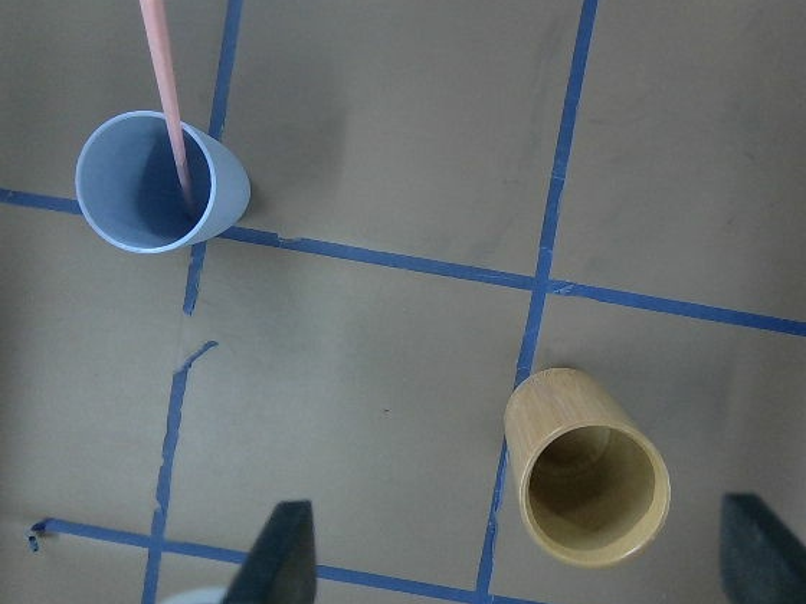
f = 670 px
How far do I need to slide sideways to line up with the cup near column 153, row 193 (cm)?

22.0 centimetres left

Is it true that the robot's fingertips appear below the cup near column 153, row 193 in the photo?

Yes

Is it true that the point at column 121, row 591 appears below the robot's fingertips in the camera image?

Yes

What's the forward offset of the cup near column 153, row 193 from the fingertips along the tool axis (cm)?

Approximately 29.6 centimetres

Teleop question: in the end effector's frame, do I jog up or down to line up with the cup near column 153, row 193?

Up

